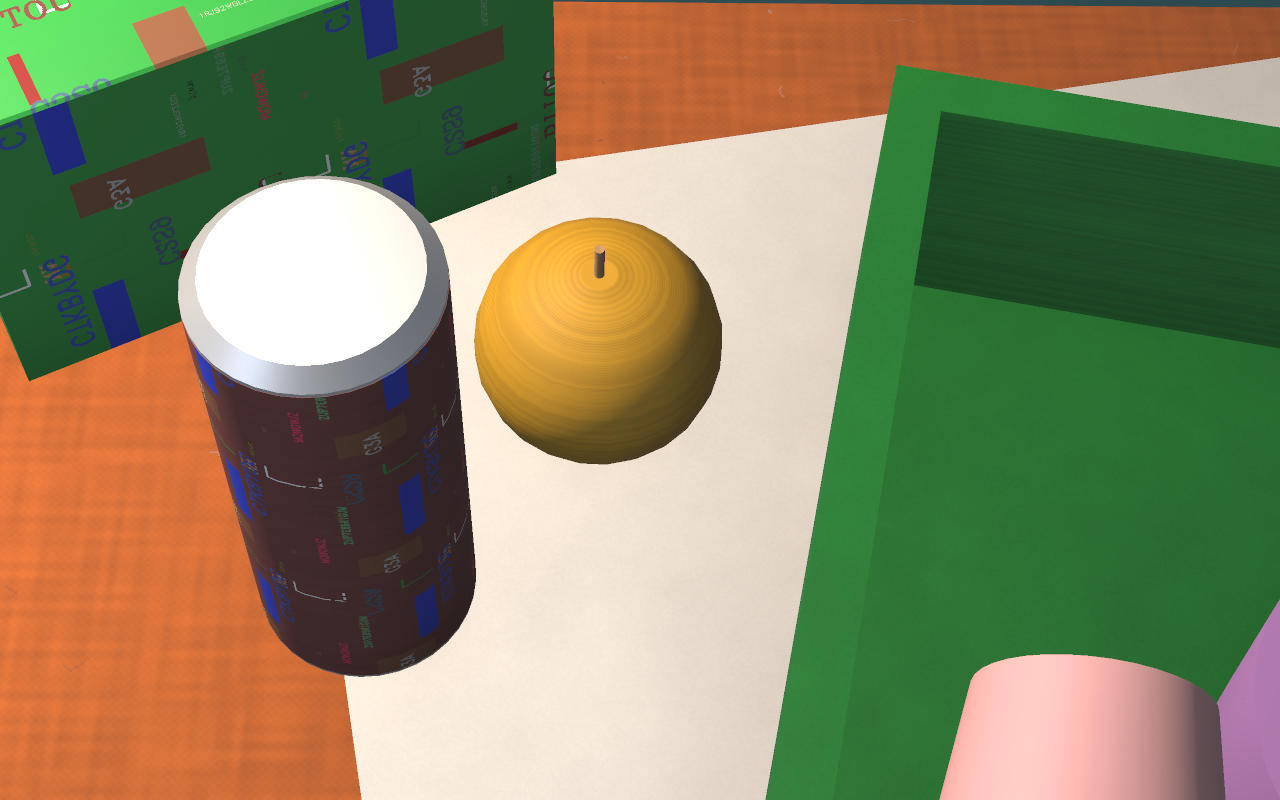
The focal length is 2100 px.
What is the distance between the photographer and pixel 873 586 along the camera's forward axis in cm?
52.2

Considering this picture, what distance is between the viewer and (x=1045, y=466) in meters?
0.54

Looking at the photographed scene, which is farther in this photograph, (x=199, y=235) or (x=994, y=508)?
(x=994, y=508)

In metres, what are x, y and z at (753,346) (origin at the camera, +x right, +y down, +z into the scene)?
(0.031, -0.014, 0.564)

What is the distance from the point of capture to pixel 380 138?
0.54 metres

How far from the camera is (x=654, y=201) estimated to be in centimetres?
58.9

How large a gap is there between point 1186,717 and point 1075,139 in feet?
0.50

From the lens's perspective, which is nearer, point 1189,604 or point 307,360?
point 307,360

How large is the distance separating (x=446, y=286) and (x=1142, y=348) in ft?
0.75

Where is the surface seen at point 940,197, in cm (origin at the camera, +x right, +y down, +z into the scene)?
(7.7, -5.2, 53.9)

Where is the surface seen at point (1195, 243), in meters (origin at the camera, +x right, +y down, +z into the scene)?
(0.142, -0.040, 0.534)

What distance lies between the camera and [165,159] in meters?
0.51

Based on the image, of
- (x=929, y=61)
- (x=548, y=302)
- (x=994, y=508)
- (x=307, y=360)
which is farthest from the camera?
(x=929, y=61)

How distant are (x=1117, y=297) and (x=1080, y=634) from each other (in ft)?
0.32

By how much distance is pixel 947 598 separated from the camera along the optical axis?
20.50 inches

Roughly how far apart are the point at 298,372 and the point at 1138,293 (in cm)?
25.4

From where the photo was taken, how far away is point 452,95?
21.40 inches

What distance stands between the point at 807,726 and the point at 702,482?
0.13 metres

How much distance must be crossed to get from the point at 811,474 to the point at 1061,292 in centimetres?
8.6

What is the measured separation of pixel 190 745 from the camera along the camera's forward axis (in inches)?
19.71

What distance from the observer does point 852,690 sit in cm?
50.7

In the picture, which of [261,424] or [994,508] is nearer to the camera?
[261,424]

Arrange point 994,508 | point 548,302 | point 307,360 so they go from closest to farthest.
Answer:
point 307,360 → point 548,302 → point 994,508
